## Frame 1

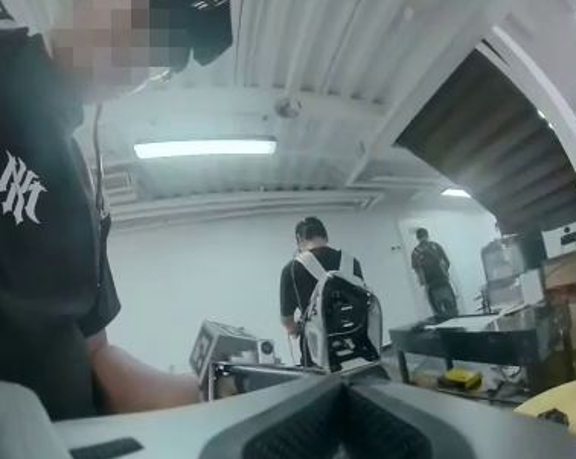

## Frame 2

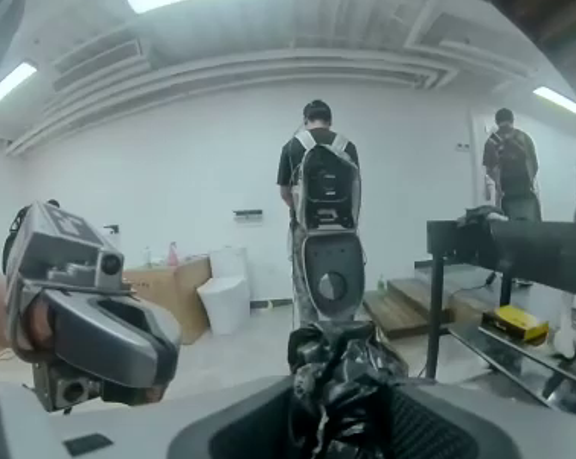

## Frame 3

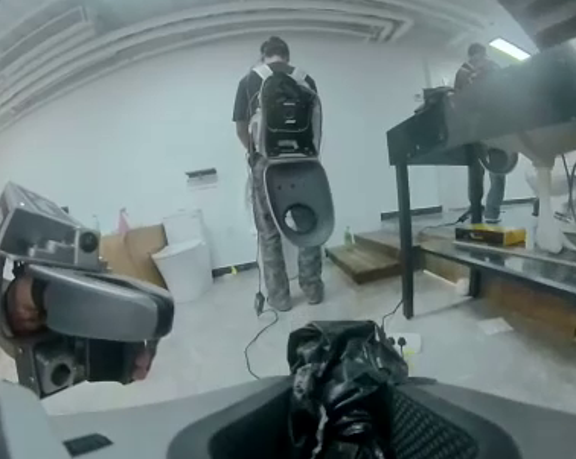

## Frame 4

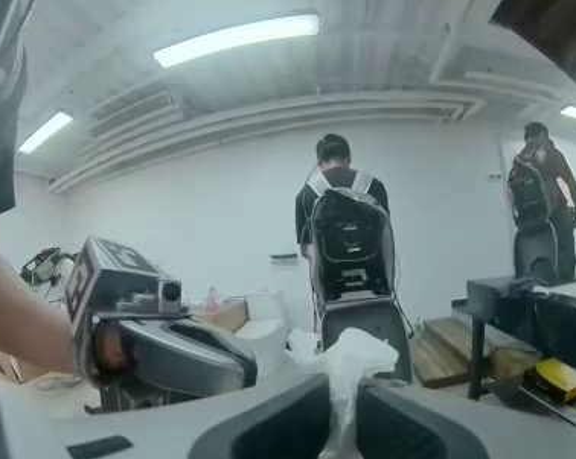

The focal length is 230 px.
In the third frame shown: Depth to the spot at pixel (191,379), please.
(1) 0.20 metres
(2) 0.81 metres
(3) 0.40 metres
(2) 0.81 metres
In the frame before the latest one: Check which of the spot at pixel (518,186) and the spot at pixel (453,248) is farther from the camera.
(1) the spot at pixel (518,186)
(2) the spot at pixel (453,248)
(1) the spot at pixel (518,186)
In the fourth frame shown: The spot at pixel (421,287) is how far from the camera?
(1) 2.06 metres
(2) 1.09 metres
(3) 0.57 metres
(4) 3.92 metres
(1) 2.06 metres
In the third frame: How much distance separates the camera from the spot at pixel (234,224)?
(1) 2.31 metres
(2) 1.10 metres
(1) 2.31 metres
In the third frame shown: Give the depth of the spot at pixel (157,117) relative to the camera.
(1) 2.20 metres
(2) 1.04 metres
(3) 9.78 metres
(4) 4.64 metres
(1) 2.20 metres
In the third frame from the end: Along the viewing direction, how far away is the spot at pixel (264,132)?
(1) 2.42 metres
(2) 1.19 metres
(1) 2.42 metres
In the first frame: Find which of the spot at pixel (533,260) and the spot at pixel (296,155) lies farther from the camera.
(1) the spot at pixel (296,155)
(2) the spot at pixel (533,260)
(1) the spot at pixel (296,155)
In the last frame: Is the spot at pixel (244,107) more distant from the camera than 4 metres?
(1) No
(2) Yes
(1) No
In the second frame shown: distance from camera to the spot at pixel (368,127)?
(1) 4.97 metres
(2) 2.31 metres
(2) 2.31 metres
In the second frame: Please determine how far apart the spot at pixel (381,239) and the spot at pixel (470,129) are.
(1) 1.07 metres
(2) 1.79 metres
(2) 1.79 metres
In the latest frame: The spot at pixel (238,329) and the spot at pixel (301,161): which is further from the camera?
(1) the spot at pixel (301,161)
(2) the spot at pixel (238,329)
(1) the spot at pixel (301,161)
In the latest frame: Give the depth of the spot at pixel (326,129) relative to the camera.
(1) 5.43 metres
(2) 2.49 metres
(2) 2.49 metres
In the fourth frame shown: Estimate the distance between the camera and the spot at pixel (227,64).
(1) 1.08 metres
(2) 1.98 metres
(2) 1.98 metres
